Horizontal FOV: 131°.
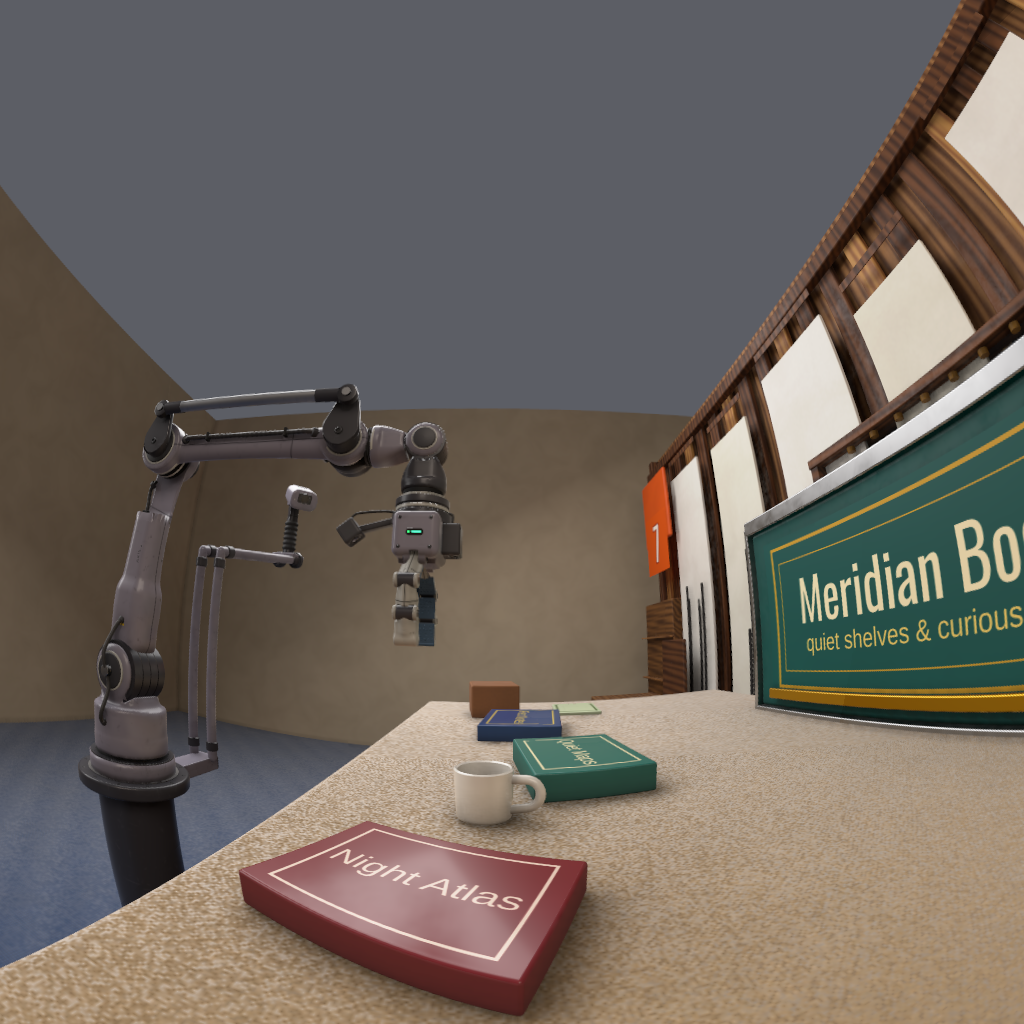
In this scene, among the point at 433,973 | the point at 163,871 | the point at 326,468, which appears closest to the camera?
the point at 433,973

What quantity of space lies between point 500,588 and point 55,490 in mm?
4497

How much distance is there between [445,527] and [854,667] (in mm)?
768

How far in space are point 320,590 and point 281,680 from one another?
1.112m

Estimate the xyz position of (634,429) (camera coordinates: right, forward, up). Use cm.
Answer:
(146.0, 513.0, 98.3)

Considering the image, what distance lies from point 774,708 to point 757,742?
30.8 centimetres

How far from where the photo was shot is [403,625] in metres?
0.405

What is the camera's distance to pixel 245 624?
4.316 meters

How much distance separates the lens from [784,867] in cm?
22.4

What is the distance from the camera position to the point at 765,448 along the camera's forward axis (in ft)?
7.197

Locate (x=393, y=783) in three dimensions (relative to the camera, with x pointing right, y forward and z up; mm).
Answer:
(-161, 515, -368)

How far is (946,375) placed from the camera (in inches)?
33.16

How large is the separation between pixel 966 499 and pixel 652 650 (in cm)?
359.4

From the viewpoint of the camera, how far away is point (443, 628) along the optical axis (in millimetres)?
4405

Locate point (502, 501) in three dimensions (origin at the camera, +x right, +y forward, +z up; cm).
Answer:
(-10.3, 482.0, 11.3)

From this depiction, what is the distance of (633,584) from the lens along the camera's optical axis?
4.586 meters

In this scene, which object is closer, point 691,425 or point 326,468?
point 691,425

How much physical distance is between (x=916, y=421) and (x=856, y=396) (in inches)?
52.50

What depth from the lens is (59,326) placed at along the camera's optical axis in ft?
7.212

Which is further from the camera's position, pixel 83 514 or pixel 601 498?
pixel 601 498

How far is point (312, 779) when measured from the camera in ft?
8.854

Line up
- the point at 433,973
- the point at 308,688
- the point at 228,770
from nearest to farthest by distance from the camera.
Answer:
the point at 433,973, the point at 228,770, the point at 308,688

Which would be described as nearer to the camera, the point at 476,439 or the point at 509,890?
the point at 509,890
